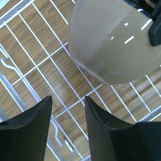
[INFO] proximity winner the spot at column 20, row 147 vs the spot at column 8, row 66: the spot at column 20, row 147
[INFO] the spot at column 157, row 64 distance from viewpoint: 0.12m
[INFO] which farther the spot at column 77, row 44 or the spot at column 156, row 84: the spot at column 156, row 84
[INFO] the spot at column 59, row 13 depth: 0.24m
